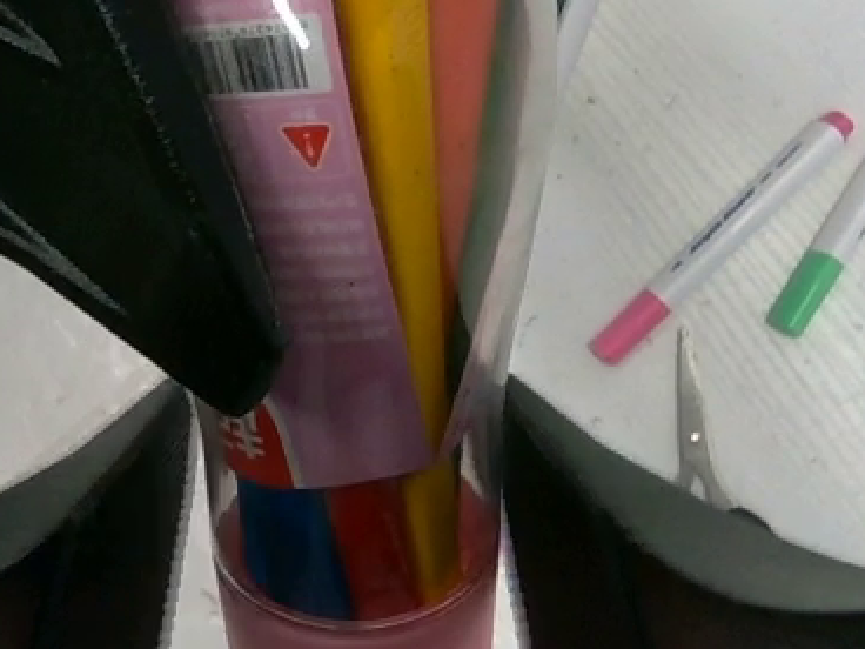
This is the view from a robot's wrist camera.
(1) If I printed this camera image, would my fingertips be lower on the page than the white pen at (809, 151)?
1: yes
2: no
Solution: 1
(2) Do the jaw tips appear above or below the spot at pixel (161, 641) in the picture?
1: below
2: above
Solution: 2
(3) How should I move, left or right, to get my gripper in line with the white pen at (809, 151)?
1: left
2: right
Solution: 2
